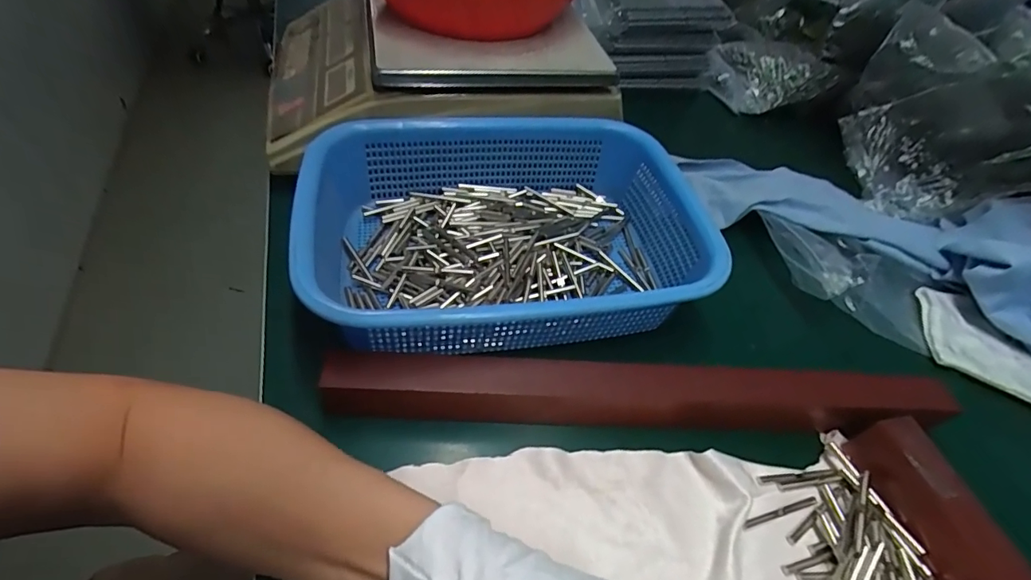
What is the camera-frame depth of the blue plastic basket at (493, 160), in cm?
36.1
